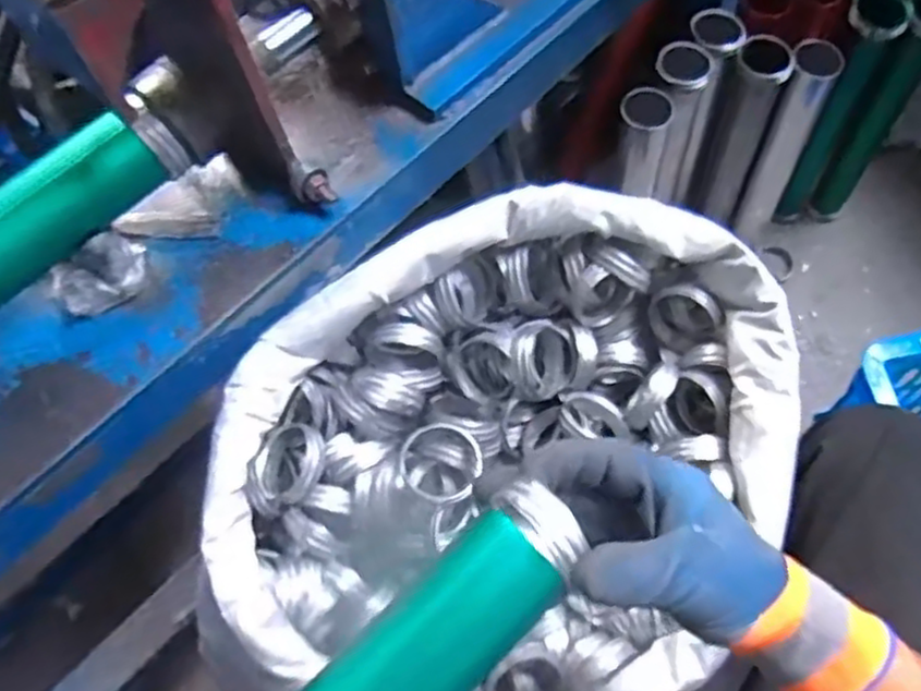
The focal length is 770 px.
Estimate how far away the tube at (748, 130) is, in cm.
94.4
